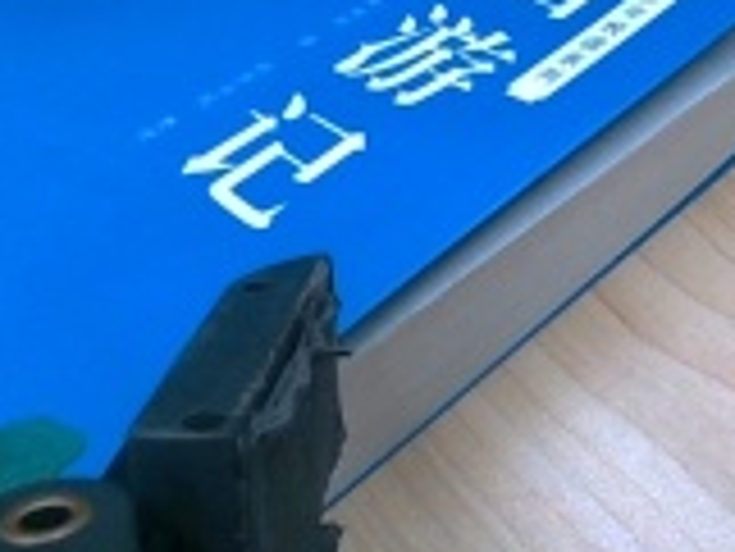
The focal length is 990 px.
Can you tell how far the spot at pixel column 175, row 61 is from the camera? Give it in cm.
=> 17.3 cm
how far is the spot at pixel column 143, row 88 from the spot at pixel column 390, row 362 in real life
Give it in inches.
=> 2.5 in
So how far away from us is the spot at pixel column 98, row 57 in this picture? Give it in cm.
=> 17.5 cm
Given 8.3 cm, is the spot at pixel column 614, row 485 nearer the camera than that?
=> no
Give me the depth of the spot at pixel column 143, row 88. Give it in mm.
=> 169 mm
